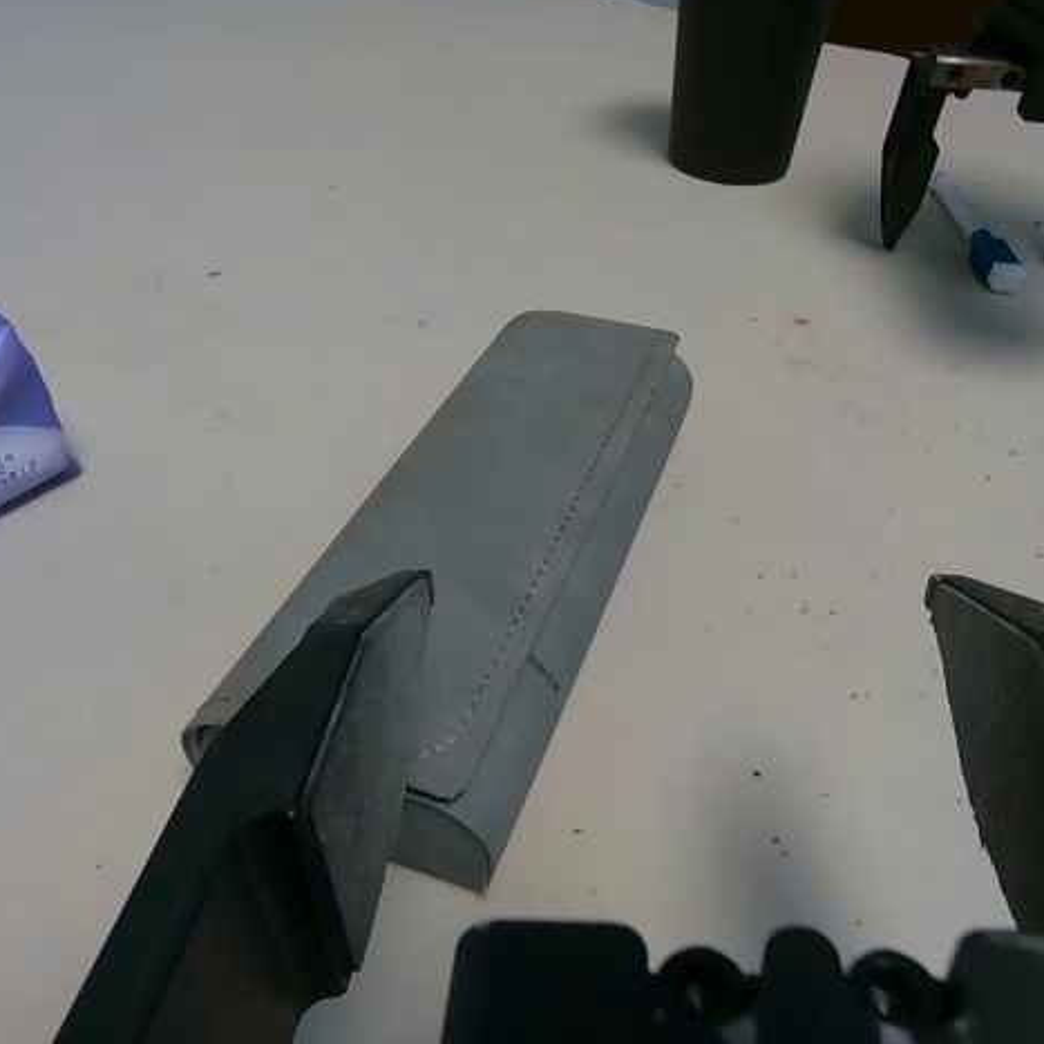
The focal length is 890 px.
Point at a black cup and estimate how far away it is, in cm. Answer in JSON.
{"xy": [754, 27], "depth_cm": 36.5}
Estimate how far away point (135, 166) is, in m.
0.368
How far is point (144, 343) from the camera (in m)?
0.272
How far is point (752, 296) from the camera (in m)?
0.329
